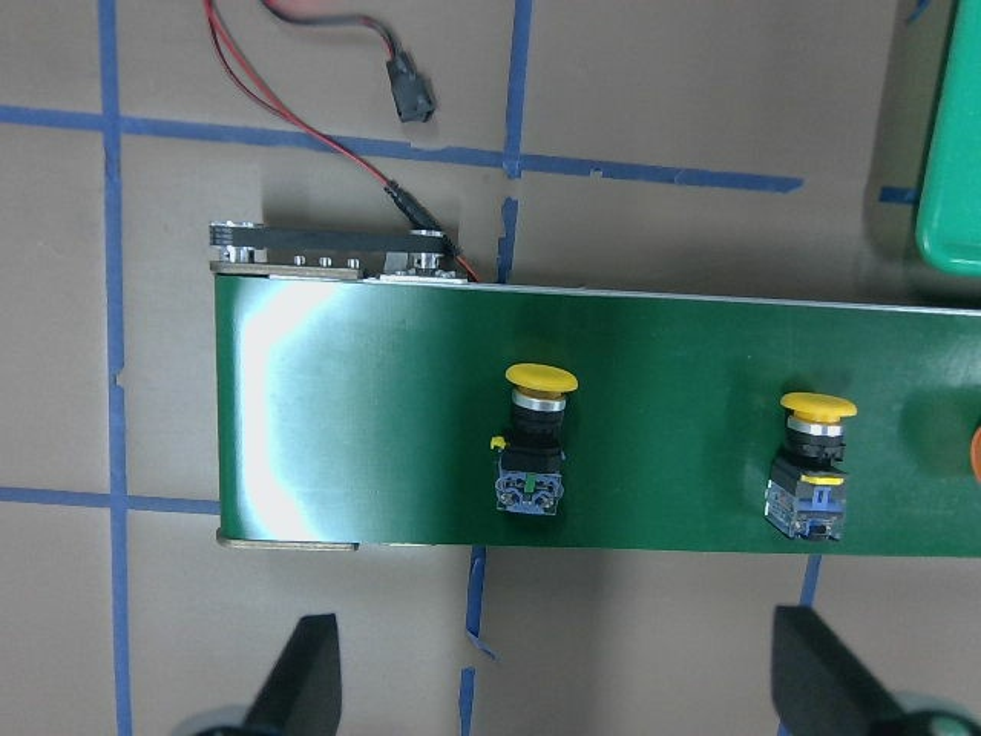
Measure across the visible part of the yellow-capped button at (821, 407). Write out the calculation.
Actual span ≈ 3.6 cm
Edges: (788, 407), (856, 407)
Span in the image = 856 − 788 = 68 px
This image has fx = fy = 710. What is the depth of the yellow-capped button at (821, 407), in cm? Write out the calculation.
Depth = focal length × actual span ÷ span in the image = 710 × 3.6 ÷ 68 = 37.6 cm
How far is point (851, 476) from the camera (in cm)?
41.4
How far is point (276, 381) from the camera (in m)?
0.383
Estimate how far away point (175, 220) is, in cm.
43.4
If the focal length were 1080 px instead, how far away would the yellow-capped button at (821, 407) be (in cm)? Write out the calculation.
Depth = focal length × actual span ÷ span in the image = 1080 × 3.6 ÷ 68 = 57.2 cm
